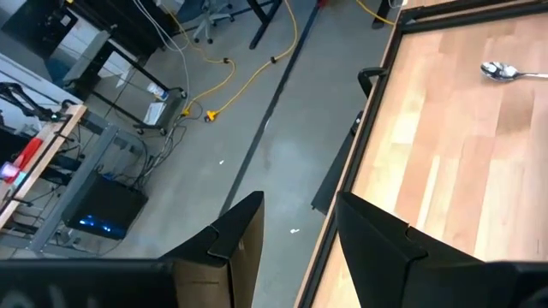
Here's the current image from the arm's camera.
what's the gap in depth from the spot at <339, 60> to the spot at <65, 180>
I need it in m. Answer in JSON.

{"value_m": 0.50}

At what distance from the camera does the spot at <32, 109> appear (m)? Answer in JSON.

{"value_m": 2.74}

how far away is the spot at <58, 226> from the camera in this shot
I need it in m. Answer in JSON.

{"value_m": 2.59}

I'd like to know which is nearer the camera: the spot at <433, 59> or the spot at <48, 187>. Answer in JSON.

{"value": "spot at <433, 59>"}

